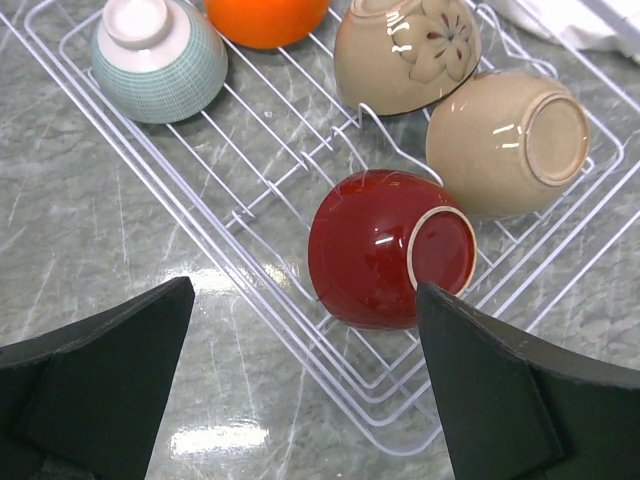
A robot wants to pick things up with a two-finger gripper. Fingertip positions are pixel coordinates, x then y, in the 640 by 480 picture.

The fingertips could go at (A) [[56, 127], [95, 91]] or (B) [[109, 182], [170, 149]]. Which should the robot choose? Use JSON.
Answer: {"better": "B", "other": "off_balance"}

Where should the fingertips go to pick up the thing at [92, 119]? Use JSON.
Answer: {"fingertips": [[126, 180], [157, 156]]}

